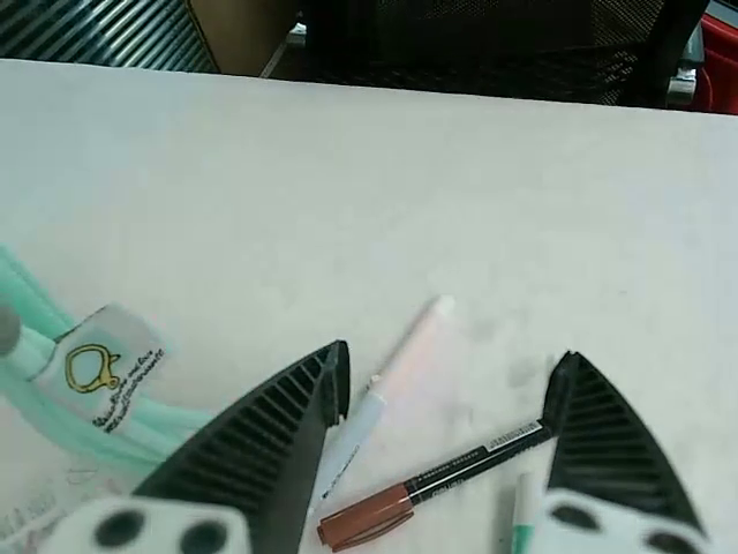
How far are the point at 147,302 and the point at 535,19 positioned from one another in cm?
45.0

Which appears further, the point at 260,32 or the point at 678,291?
the point at 260,32

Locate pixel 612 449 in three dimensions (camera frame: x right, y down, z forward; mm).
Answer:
(42, 31, 93)

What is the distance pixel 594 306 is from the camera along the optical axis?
287 millimetres

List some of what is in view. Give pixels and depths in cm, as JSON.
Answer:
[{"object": "brown cap", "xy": [370, 516], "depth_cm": 21.9}, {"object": "slim white pen", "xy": [366, 406], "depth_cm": 25.9}]

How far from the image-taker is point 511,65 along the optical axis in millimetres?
559

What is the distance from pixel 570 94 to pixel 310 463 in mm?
563

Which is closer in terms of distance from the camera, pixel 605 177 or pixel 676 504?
pixel 676 504

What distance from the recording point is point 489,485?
0.237m

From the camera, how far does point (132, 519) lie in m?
0.076

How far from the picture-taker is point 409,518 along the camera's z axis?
22.8cm

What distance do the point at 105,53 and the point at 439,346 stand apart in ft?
3.008

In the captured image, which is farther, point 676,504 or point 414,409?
point 414,409

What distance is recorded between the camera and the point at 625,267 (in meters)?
0.300

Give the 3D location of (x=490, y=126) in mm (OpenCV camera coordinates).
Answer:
(80, -110, 378)

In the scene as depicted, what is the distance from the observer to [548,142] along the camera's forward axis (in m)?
0.364

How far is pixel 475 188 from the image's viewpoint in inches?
13.54

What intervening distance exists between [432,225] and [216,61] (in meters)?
1.033
